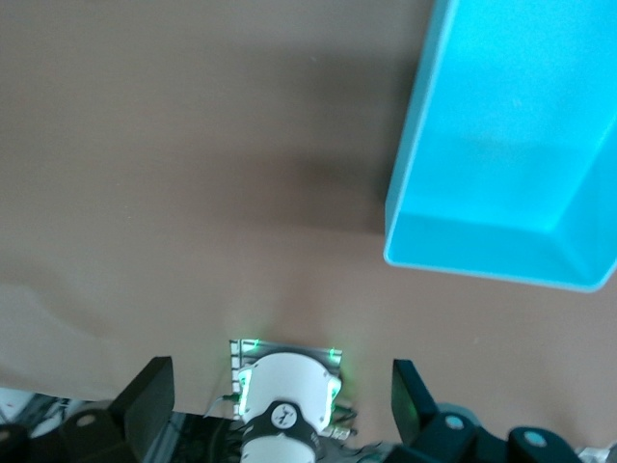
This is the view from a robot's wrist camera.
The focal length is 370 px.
**Would you say point <458, 427> is behind point <76, 292>, depth-wise, from the camera's view? Yes or no?**
no

**Compute the depth of point <307, 241> in camera coordinates. In mm, please. No need to be exact. Don't use digits.**
five hundred sixteen millimetres

**How far does point <539, 177> lie from the point of view of this shot, in mm? No need to be exact. Don't use digits.**
four hundred thirty-seven millimetres

